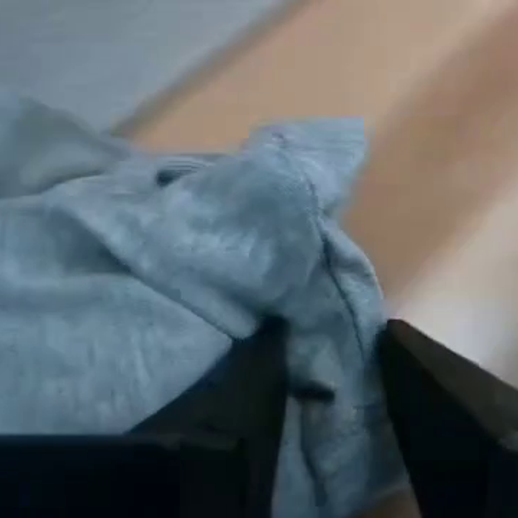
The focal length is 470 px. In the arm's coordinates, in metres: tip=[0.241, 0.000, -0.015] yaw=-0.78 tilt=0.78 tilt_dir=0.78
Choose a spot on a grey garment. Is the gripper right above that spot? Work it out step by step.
Grey garment: at (330, 311)
Spot straight below the gripper: (341, 344)
Error right in the image ≈ -0.003 m
Error up in the image ≈ 0.004 m
Image right, in the arm's axes = (cos(yaw), sin(yaw)) = (cos(-0.78), sin(-0.78)) = (0.711, -0.703)
Image up, in the arm's axes = (-sin(yaw), cos(yaw)) = (0.703, 0.711)
Move = error right × image right + error up × image up = -0.003 × (0.711, -0.703) + 0.004 × (0.703, 0.711) = (0.001, 0.005) m
Target = tip + move = (0.241, 0.000) + (0.001, 0.005) = (0.242, 0.005) m
Length of the move = √(0.001² + 0.005²) = 0.005 m
Lined up (within 0.02 m)? 0.005 < 0.02, so yes
